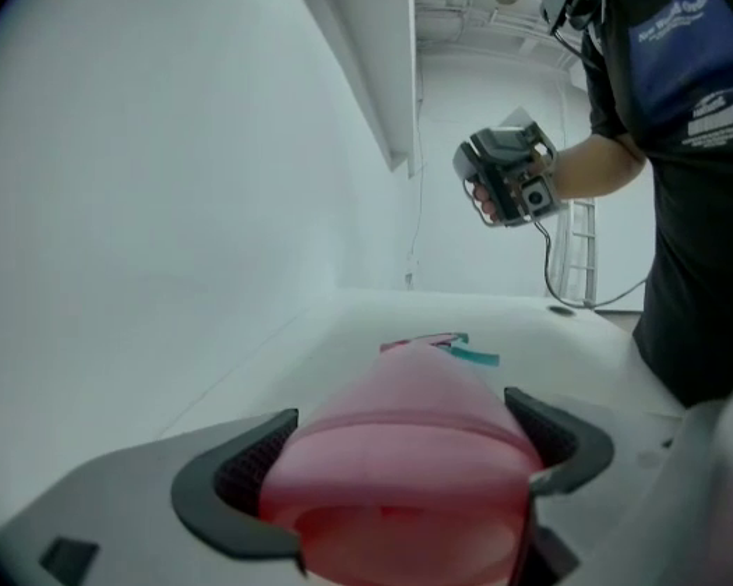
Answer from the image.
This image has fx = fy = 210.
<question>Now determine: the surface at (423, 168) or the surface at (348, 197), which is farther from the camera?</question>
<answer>The surface at (423, 168)</answer>
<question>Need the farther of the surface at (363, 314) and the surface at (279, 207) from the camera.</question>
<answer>The surface at (363, 314)</answer>
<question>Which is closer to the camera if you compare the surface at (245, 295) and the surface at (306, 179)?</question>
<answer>The surface at (245, 295)</answer>
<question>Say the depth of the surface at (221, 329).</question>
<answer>About 8.0 inches</answer>
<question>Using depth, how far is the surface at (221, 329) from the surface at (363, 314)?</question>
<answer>About 8.8 inches</answer>
